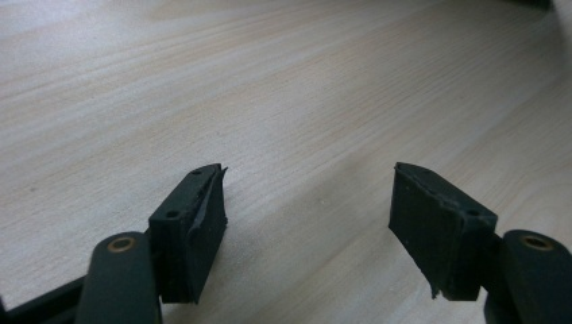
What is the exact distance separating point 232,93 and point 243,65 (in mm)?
18

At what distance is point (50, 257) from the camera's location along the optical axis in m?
0.09

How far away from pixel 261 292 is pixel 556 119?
0.20 meters

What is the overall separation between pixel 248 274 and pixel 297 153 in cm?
5.3

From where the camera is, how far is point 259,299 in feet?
0.33

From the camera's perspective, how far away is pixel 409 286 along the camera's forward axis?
0.369ft

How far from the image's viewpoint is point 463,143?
14.8 cm

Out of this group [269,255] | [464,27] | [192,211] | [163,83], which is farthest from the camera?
[464,27]

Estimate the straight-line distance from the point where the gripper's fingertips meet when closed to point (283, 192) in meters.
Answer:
0.01

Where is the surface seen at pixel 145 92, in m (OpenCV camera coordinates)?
(-0.060, -0.030, 0.123)

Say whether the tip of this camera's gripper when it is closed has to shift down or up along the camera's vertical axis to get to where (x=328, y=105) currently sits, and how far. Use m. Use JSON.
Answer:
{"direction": "up", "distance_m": 0.034}

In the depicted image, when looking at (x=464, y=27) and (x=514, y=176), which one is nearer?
(x=514, y=176)

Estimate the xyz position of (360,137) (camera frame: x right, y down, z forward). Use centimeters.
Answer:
(3.5, -1.2, 13.7)

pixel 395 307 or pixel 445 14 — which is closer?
pixel 395 307

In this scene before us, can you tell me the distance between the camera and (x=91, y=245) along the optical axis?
0.10m

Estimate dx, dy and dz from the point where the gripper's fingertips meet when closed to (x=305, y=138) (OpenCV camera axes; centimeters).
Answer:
(-0.1, -1.8, 1.7)

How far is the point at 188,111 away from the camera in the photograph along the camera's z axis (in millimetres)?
124

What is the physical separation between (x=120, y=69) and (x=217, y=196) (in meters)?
0.08

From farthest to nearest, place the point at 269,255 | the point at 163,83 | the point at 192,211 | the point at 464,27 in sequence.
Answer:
the point at 464,27 → the point at 163,83 → the point at 269,255 → the point at 192,211

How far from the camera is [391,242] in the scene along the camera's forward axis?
0.389 feet

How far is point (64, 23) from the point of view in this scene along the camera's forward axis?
12.9 cm

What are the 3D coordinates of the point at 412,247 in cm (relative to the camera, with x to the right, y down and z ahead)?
(3.5, 2.4, 8.2)

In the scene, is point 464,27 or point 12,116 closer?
point 12,116

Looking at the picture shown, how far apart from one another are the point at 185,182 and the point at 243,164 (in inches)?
1.64

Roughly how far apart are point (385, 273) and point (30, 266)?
0.12m

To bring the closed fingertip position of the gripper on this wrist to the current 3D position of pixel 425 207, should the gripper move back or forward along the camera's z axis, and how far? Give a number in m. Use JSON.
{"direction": "back", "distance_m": 0.038}

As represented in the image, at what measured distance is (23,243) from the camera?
9.3 cm
